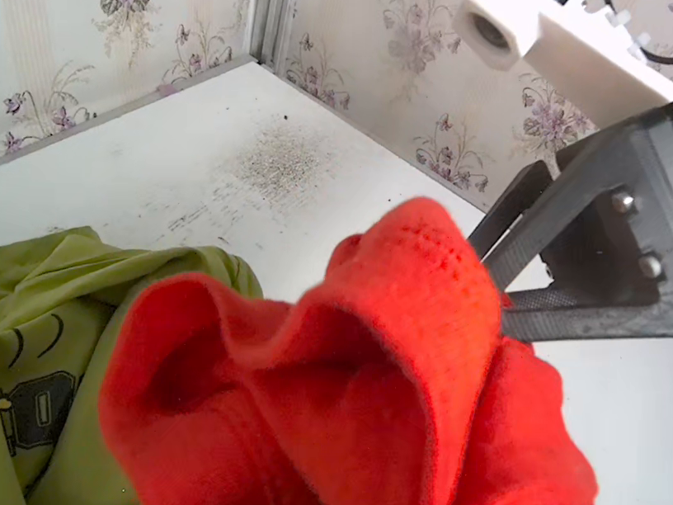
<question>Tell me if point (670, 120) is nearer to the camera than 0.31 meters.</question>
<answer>yes</answer>
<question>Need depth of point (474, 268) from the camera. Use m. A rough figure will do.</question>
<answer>0.10 meters</answer>
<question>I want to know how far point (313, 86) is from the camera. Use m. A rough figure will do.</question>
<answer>0.84 meters</answer>
